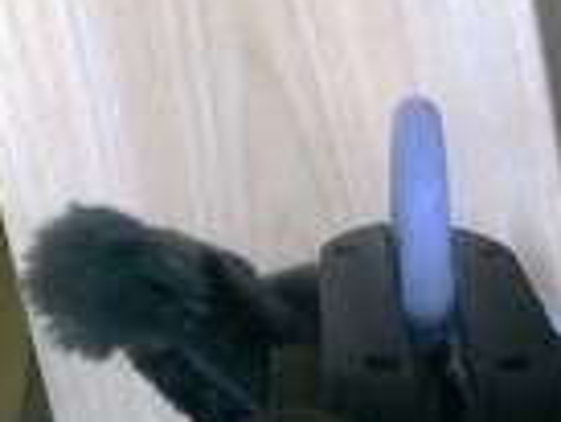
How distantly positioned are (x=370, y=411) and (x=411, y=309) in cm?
1.8

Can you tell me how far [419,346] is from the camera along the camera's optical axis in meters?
0.091

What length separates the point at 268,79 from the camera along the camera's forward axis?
213mm

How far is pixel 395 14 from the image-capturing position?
0.206 m

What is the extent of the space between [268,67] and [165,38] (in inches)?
1.02

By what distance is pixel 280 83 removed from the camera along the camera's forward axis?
0.213 metres

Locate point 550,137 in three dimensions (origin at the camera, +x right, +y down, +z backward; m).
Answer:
(0.062, -0.017, -0.202)

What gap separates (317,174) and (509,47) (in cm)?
5.3

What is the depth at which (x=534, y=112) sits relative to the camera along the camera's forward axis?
203 millimetres

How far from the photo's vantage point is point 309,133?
213 millimetres

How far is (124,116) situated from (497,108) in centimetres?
8.9

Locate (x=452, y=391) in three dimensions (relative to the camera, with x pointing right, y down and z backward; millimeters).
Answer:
(17, 18, -86)

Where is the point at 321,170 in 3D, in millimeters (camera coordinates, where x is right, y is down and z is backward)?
(10, -10, -213)

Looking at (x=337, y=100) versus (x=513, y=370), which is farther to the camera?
(x=337, y=100)

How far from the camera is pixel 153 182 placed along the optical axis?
8.72 inches

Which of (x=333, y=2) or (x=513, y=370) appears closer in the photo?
(x=513, y=370)

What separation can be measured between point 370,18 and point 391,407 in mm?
144

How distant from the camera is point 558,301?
20.6cm

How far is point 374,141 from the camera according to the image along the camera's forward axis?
0.689 ft

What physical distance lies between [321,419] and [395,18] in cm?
14.8
